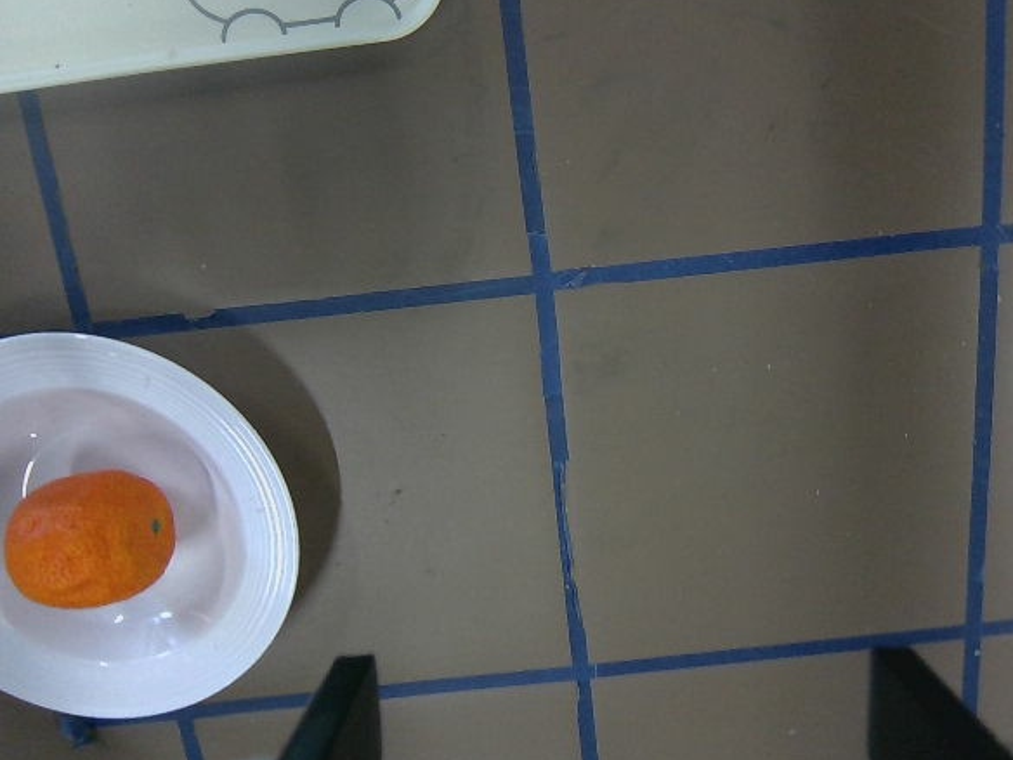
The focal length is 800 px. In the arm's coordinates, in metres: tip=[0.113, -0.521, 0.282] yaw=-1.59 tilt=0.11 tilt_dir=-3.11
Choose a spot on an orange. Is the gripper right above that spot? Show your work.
Orange: pixel (91, 538)
Spot straight below the gripper: (578, 377)
Error right in the image: about -0.243 m
Error up in the image: about -0.064 m
Image right, in the arm's axes = (cos(yaw), sin(yaw)) = (cos(-1.59), sin(-1.59)) = (-0.019, -1.000)
Image up, in the arm's axes = (-sin(yaw), cos(yaw)) = (1.000, -0.019)
Move = error right * image right + error up * image up = -0.243 * (-0.019, -1.000) + (-0.064) * (1.000, -0.019) = (-0.059, 0.244) m
Target = tip + move = (0.113, -0.521) + (-0.059, 0.244) = (0.054, -0.277) m
Distance to move = sqrt((-0.059)^2 + 0.244^2) = 0.251 m
Lined up (within 0.02 m)? 0.251 >= 0.02, so no
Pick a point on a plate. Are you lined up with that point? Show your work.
Plate: pixel (91, 403)
Spot straight below the gripper: (578, 377)
Error right in the image: about -0.258 m
Error up in the image: about -0.005 m
Image right, in the arm's axes = (cos(yaw), sin(yaw)) = (cos(-1.59), sin(-1.59)) = (-0.019, -1.000)
Image up, in the arm's axes = (-sin(yaw), cos(yaw)) = (1.000, -0.019)
Move = error right * image right + error up * image up = -0.258 * (-0.019, -1.000) + (-0.005) * (1.000, -0.019) = (0.000, 0.258) m
Target = tip + move = (0.113, -0.521) + (0.000, 0.258) = (0.113, -0.263) m
Distance to move = sqrt(0.000^2 + 0.258^2) = 0.258 m
Lined up (within 0.02 m)? 0.258 >= 0.02, so no
